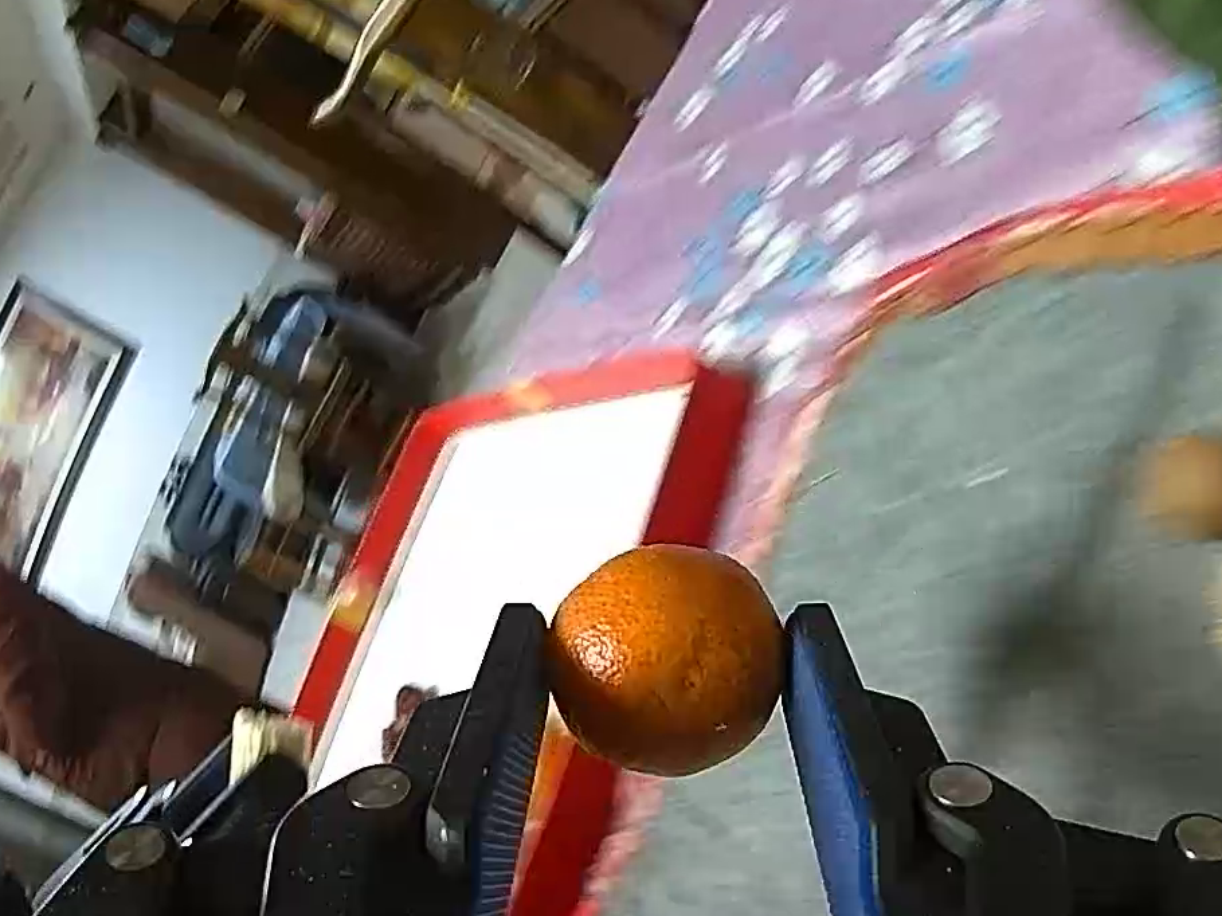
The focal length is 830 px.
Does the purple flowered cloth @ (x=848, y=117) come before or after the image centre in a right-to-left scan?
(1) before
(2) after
1
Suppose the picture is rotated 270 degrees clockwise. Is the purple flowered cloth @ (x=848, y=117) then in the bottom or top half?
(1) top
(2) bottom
1
